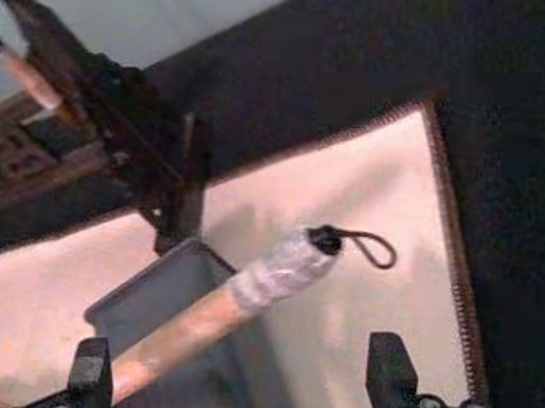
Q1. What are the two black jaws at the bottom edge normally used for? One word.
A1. Gripping

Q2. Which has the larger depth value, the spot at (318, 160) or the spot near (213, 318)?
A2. The spot at (318, 160)

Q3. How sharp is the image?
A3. It is rather soft and grainy, with little fine detail.

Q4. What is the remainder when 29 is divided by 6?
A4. It is 5

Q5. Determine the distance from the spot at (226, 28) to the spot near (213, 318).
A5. Approximately 31.4 cm

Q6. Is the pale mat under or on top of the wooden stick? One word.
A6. Under

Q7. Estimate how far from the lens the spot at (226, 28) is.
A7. Approximately 46.6 cm

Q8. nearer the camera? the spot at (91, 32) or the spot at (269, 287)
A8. The spot at (269, 287)

